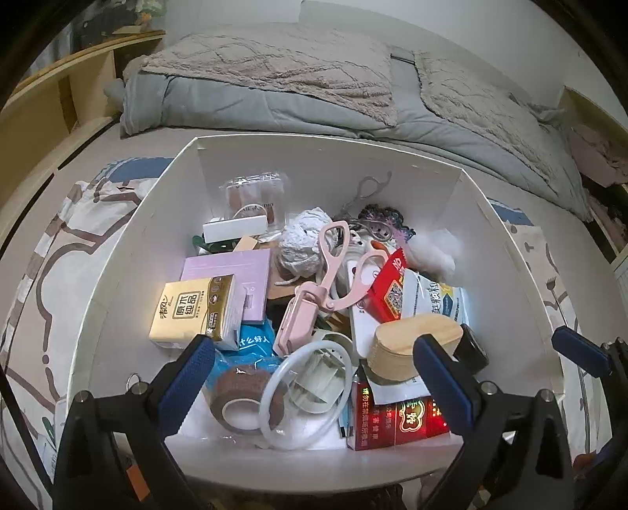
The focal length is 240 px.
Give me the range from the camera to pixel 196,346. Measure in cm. Around 9.4 cm.
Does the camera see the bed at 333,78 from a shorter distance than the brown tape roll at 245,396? no
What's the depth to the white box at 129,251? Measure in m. The depth is 0.128 m.
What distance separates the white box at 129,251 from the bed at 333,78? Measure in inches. That's roughly 22.9 in.
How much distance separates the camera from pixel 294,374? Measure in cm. 15.7 cm, roughly.
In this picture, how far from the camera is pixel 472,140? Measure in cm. It's about 51.3 cm away.
